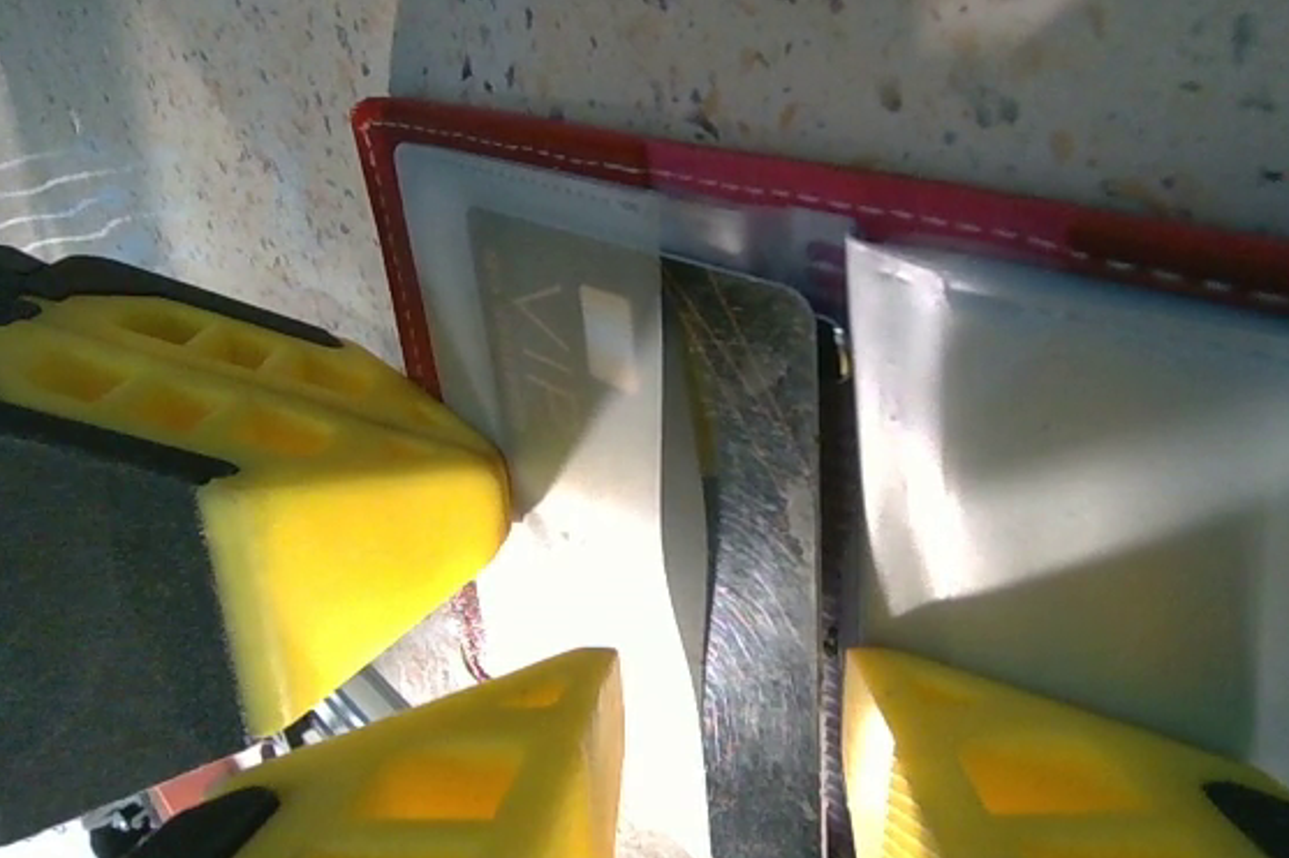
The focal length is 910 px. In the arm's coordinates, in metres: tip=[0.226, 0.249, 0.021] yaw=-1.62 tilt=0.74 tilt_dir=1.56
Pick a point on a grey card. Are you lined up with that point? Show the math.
Grey card: pixel (753, 556)
Going straight down, the gripper lands at: (788, 645)
Offset right in the image ≈ -0.005 m
Offset up in the image ≈ 0.010 m
Image right, in the arm's axes = (cos(yaw), sin(yaw)) = (cos(-1.62), sin(-1.62)) = (-0.049, -0.999)
Image up, in the arm's axes = (-sin(yaw), cos(yaw)) = (0.999, -0.049)
Move = offset right × image right + offset up × image up = -0.005 × (-0.049, -0.999) + 0.010 × (0.999, -0.049) = (0.010, 0.005) m
Target = tip + move = (0.226, 0.249) + (0.010, 0.005) = (0.236, 0.254) m
Distance to move = √(0.010² + 0.005²) = 0.011 m
Lined up (within 0.02 m)? 0.011 < 0.02, so yes
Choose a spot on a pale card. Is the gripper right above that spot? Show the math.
Pale card: pixel (568, 396)
Going straight down, the gripper lands at: (788, 645)
Offset right in the image ≈ -0.035 m
Offset up in the image ≈ 0.018 m
Image right, in the arm's axes = (cos(yaw), sin(yaw)) = (cos(-1.62), sin(-1.62)) = (-0.049, -0.999)
Image up, in the arm's axes = (-sin(yaw), cos(yaw)) = (0.999, -0.049)
Move = offset right × image right + offset up × image up = -0.035 × (-0.049, -0.999) + 0.018 × (0.999, -0.049) = (0.020, 0.034) m
Target = tip + move = (0.226, 0.249) + (0.020, 0.034) = (0.246, 0.283) m
Distance to move = √(0.020² + 0.034²) = 0.039 m
Lined up (within 0.02 m)? 0.039 ≥ 0.02, so no
